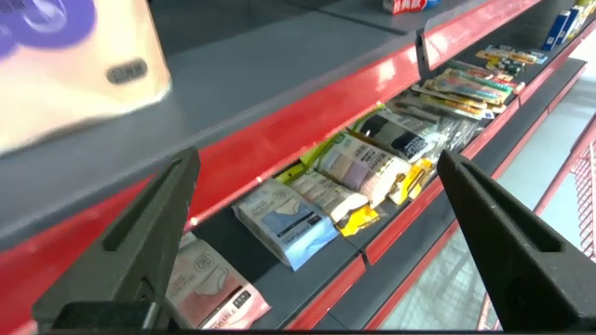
From the lens, pixel [98, 159] is about 18.3 cm away.
The camera is separated from pixel [345, 115] by 27.1 cm.
Weighing pixel [442, 207] against pixel [392, 231] for camera distance, the nearer is pixel [392, 231].
In camera coordinates, pixel [352, 210] has a depth of 65.4 cm.
Comparing pixel [153, 86] and pixel [453, 280], the more distant object is pixel [453, 280].
Measured in 3D, the distance from pixel [153, 86] to pixel [442, 207] is 113.1 cm.
As the crow flies, pixel [453, 280] to pixel [352, 210] is 68.2 cm.
